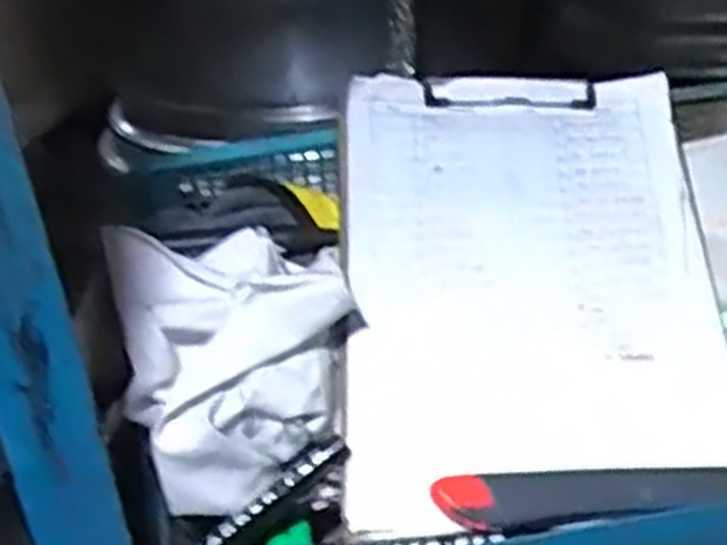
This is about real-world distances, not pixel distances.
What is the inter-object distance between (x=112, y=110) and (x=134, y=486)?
59.4 centimetres

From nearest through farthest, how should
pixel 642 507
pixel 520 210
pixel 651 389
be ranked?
1. pixel 642 507
2. pixel 651 389
3. pixel 520 210

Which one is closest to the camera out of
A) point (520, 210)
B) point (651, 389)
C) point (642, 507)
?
point (642, 507)

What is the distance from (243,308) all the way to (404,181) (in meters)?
0.14

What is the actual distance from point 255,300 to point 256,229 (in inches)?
2.38

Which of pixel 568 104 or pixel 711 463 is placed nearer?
pixel 711 463

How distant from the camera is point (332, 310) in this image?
555 millimetres

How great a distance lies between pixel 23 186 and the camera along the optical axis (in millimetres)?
404

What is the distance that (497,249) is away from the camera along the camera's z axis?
619mm

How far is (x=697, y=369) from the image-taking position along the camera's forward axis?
584 millimetres

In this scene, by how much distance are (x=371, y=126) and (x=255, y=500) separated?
243 millimetres

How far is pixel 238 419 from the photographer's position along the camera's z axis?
21.48 inches

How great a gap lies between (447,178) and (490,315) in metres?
0.10

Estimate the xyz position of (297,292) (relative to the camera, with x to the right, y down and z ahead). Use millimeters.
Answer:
(-35, 11, 556)

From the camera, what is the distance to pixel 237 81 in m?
1.01

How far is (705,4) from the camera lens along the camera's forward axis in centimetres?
130.7

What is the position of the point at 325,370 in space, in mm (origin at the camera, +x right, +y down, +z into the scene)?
(-21, 55, 571)

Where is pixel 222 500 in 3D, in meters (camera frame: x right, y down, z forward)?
(-0.076, 0.123, 0.553)

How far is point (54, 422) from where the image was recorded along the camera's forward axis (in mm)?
459

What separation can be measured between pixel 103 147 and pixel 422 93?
654 mm

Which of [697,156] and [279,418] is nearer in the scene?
[279,418]

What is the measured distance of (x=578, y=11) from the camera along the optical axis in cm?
151.4

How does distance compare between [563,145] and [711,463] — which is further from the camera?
[563,145]
